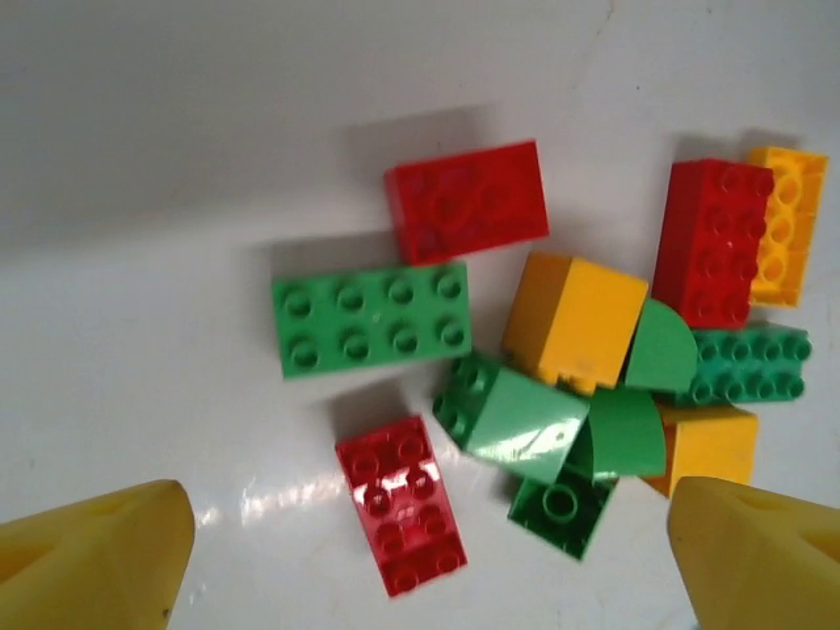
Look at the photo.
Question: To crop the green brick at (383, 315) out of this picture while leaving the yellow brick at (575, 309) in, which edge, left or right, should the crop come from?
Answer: left

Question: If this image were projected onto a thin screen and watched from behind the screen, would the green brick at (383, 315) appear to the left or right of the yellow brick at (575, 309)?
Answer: right

